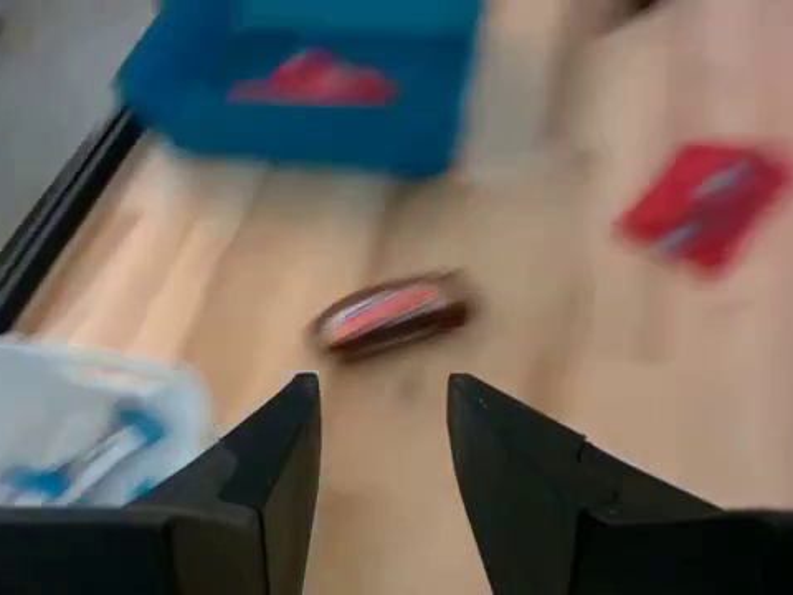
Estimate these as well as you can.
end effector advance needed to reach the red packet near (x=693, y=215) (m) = 0.228
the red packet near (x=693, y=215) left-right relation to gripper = right
